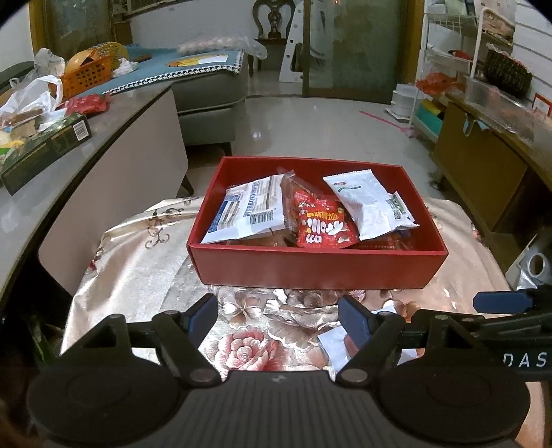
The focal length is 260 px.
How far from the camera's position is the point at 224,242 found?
254mm

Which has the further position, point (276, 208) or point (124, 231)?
point (124, 231)

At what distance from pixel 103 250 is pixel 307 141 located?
3.287 ft

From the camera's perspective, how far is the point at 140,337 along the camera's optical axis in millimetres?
81

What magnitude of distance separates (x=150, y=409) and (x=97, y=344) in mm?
42

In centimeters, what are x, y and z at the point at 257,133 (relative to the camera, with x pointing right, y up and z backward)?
(-10.1, 51.4, -116.6)

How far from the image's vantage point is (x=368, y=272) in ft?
0.854

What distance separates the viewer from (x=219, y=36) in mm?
871

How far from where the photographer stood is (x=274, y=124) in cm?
123.7

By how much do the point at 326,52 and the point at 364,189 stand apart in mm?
1682

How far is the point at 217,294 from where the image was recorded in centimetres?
28.4

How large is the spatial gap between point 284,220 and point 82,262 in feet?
0.936

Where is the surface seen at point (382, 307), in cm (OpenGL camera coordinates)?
(11.9, -7.9, -27.1)

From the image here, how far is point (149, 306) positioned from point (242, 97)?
74.4cm

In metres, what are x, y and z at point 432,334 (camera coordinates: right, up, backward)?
(0.054, -0.033, -0.074)

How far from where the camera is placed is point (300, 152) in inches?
40.66

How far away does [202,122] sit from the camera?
2.488 feet

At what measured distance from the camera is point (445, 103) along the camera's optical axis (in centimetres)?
79.8

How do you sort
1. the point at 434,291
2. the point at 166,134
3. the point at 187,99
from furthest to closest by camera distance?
the point at 187,99
the point at 166,134
the point at 434,291

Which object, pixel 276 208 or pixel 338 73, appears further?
pixel 338 73

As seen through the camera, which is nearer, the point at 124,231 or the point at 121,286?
the point at 121,286

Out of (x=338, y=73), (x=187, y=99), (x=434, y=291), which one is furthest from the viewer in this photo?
(x=338, y=73)

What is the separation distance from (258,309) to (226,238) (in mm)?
85
